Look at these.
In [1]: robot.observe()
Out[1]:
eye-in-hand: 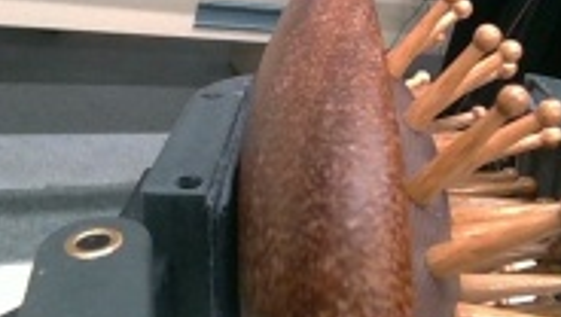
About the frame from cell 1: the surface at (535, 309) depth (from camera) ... 88 mm.
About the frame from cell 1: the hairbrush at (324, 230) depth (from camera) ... 69 mm.
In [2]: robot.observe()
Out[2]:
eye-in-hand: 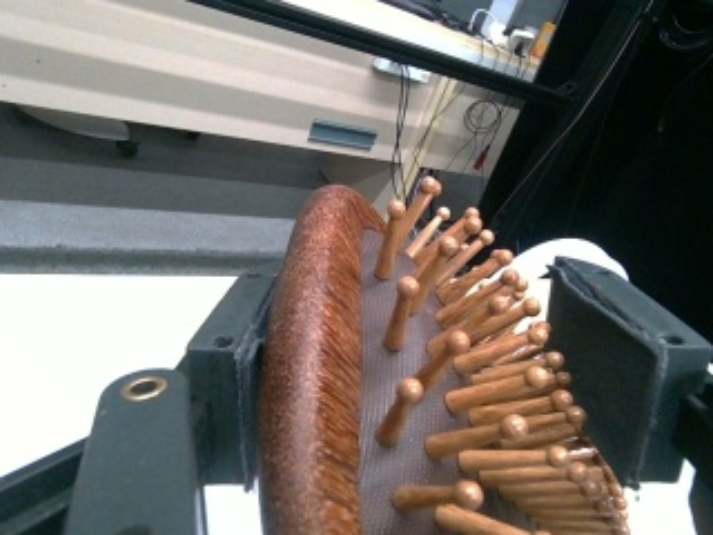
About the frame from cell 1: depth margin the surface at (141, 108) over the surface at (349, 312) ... 1677 mm.
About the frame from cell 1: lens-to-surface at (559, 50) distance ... 1295 mm.
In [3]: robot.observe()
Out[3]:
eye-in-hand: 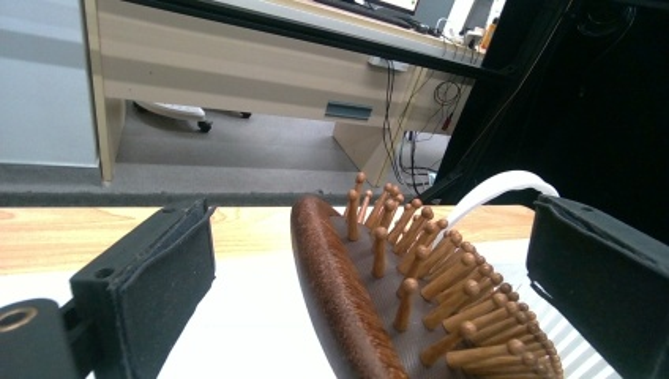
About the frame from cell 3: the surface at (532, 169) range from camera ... 1383 mm.
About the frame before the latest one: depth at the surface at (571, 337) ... 93 mm.
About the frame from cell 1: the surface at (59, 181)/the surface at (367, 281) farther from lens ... The surface at (59, 181).
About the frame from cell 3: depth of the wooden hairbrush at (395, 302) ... 67 mm.
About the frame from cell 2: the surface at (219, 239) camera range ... 1449 mm.
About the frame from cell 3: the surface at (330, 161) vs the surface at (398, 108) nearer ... The surface at (398, 108).
